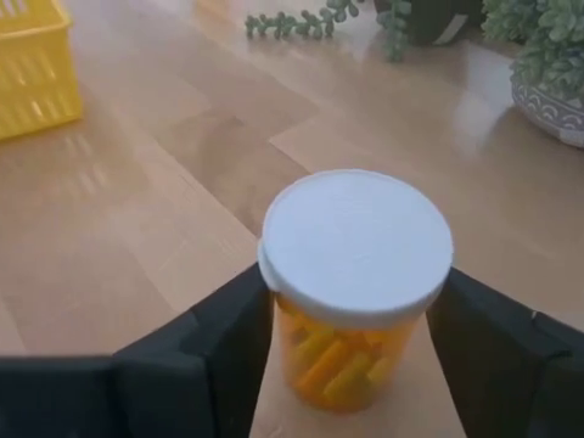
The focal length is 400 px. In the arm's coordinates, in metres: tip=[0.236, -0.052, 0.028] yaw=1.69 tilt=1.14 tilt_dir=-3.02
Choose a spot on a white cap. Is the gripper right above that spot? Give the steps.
White cap: pixel (355, 250)
Where the gripper would land: (351, 285)
Error right in the image ≈ -0.001 m
Error up in the image ≈ -0.007 m (measured parallel to the ground, though from here the point appears above the landing spot)
Image right, in the arm's axes = (cos(yaw), sin(yaw)) = (cos(1.69), sin(1.69)) = (-0.119, 0.993)
Image up, in the arm's axes = (-sin(yaw), cos(yaw)) = (-0.993, -0.119)
Move = error right · image right + error up · image up = -0.001 · (-0.119, 0.993) + (-0.007) · (-0.993, -0.119) = (0.007, 0.000) m
Goal = tip + move = (0.236, -0.052) + (0.007, 0.000) = (0.243, -0.052) m
Distance to move = √(0.007² + 0.000²) = 0.007 m
Lined up (within 0.02 m)? 0.007 < 0.02, so yes
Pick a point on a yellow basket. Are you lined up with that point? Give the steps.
Yellow basket: pixel (1, 90)
Where the gripper would land: (351, 285)
Error right in the image ≈ -0.165 m
Error up in the image ≈ 0.119 m
Image right, in the arm's axes = (cos(yaw), sin(yaw)) = (cos(1.69), sin(1.69)) = (-0.119, 0.993)
Image up, in the arm's axes = (-sin(yaw), cos(yaw)) = (-0.993, -0.119)
Move = error right · image right + error up · image up = -0.165 · (-0.119, 0.993) + 0.119 · (-0.993, -0.119) = (-0.099, -0.178) m
Goal = tip + move = (0.236, -0.052) + (-0.099, -0.178) = (0.137, -0.230) m
Distance to move = √((-0.099)² + (-0.178)²) = 0.204 m
Lined up (within 0.02 m)? 0.204 ≥ 0.02, so no
